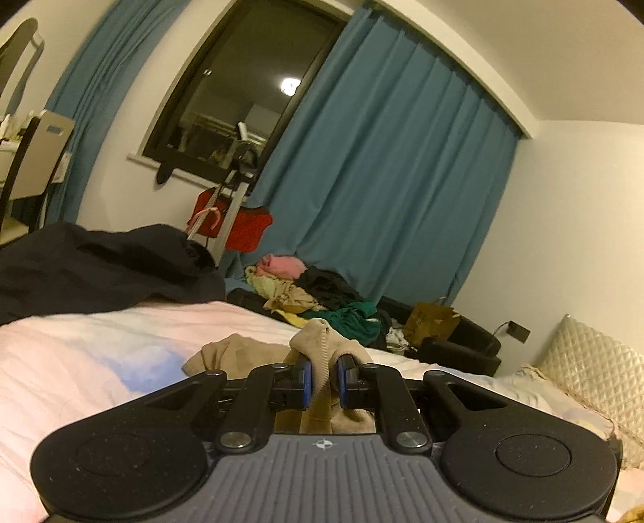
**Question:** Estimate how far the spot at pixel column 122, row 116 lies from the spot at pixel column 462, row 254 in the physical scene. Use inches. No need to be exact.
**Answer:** 94 inches

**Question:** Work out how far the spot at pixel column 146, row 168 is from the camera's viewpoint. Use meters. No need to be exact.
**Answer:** 1.32 meters

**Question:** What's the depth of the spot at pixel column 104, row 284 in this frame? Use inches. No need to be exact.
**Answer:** 14 inches

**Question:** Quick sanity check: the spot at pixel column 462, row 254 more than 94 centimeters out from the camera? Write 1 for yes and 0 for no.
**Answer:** 1

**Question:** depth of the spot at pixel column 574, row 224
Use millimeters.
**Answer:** 1394 millimeters

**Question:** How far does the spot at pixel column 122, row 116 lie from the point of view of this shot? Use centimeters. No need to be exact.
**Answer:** 117 centimeters

